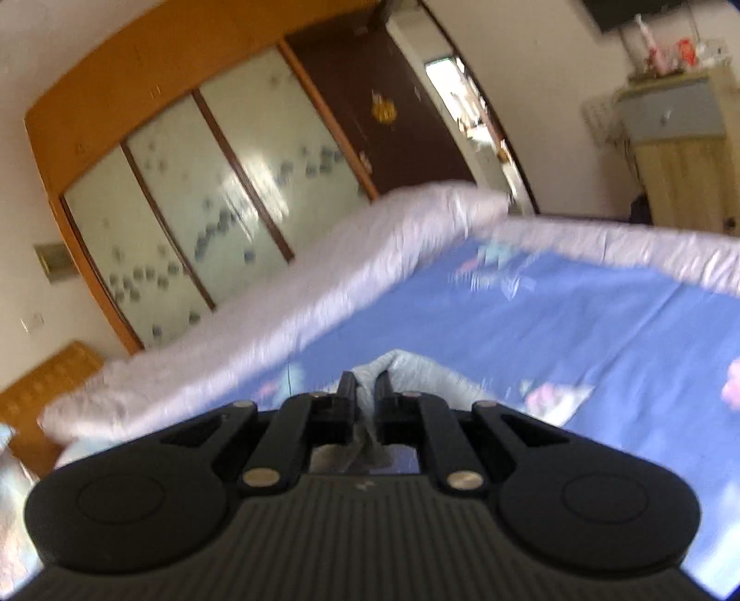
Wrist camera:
Camera distance of the point at (394, 21)? No need to be exact. Answer: 7 feet.
Camera distance of the point at (161, 229)? No need to be exact. Answer: 6 feet.
Camera distance of the point at (299, 154)? No need to be exact. Answer: 7 feet.
Camera distance of the point at (124, 264)? No need to be exact. Answer: 6 feet.
Camera distance of the point at (371, 13)? No need to be exact. Answer: 7 feet.
